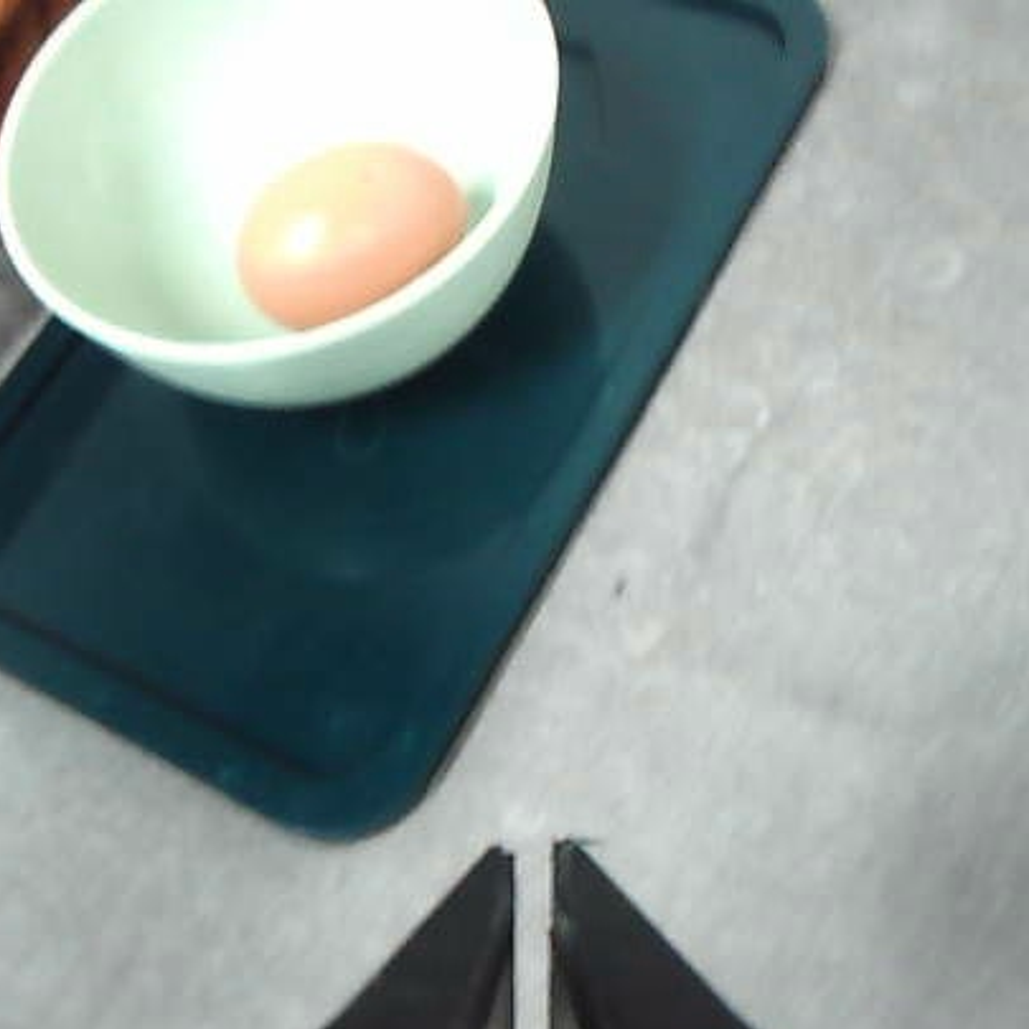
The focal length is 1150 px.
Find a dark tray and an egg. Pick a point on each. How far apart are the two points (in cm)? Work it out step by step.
Dark tray: pixel (285, 598), depth ≈ 28.5 cm
Egg: pixel (346, 227), depth ≈ 26.9 cm
Difference across the image ≈ 8.8 cm
Depth difference = 28.5 - 26.9 = 1.6 cm
Total distance = √(difference across the image² + depth difference²) = √(8.8² + 1.6²) = 8.9 cm
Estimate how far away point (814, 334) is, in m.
0.295
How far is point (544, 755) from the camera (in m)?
0.265
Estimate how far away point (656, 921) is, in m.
0.249
